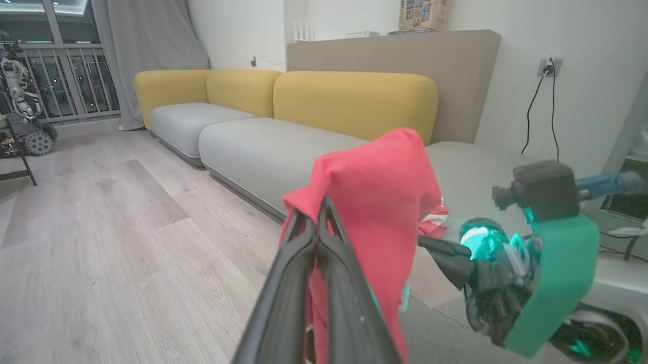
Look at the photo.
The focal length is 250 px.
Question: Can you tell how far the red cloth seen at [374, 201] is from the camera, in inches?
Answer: 4.3 in

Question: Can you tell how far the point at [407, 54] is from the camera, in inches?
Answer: 54.8 in

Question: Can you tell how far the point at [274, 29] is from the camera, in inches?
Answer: 83.3 in

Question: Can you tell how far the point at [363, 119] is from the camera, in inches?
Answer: 53.9 in

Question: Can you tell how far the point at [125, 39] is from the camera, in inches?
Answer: 101.9 in

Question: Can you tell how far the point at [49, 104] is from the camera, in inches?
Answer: 97.9 in

